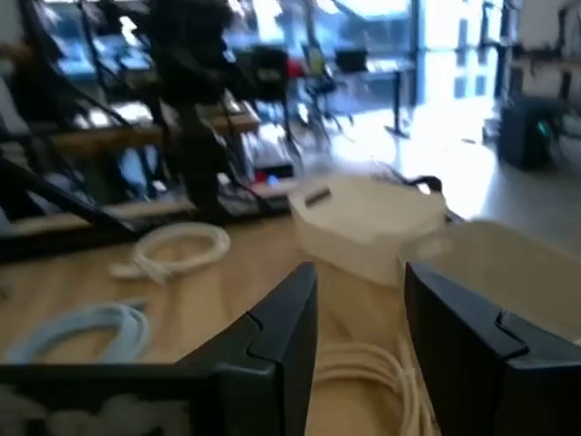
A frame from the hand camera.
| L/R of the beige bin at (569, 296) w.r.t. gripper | right |
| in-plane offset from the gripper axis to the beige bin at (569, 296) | 22.0 centimeters right, then 15.3 centimeters down |
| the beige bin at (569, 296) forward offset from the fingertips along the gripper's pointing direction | 23.5 centimeters |
